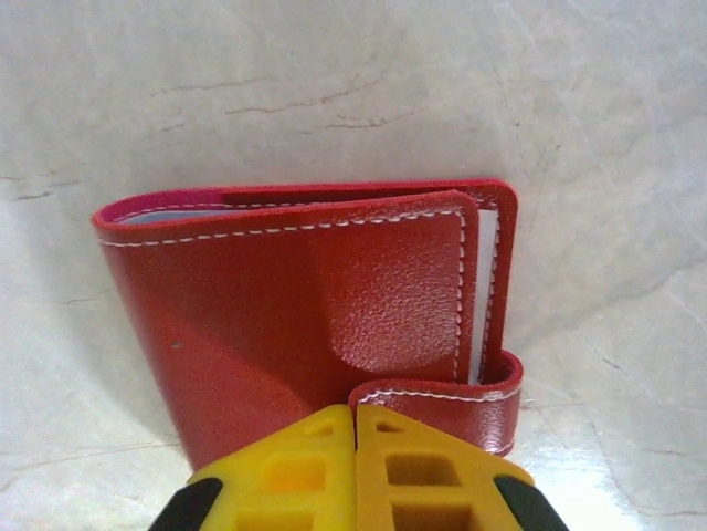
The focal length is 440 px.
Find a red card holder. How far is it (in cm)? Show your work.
Position in the image: (281, 303)
Endpoints: (136, 330), (504, 314)
Apparent size = sqrt((504 - 136)^2 + (330 - 314)^2) = 368 px
Real size: about 7.6 cm
Distance from the camera = focal length * real size / apparent size = 440 * 7.6 / 368 = 9.1 cm
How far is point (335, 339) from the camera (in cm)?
8.7
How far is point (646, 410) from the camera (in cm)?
10.8
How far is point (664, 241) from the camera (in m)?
0.086
